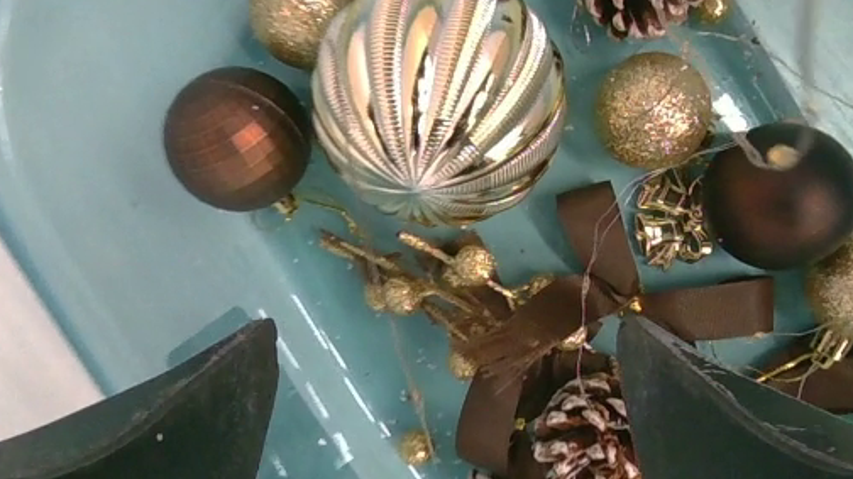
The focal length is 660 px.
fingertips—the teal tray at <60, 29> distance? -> 13.5 cm.
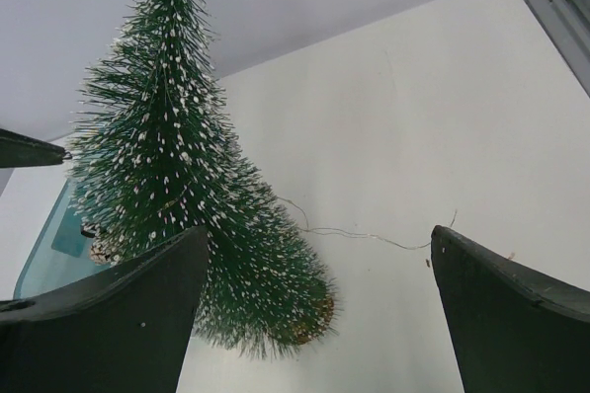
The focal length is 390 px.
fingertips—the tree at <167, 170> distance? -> 6.9 cm.
